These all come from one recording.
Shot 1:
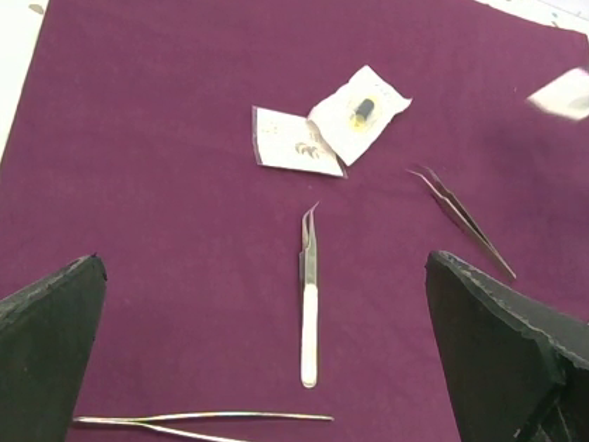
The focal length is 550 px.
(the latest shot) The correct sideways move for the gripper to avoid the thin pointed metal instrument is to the left.
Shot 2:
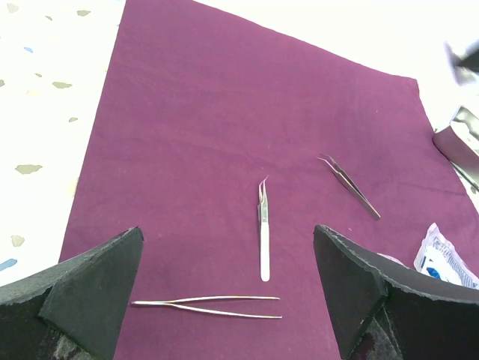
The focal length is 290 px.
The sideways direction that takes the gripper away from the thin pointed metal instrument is left.
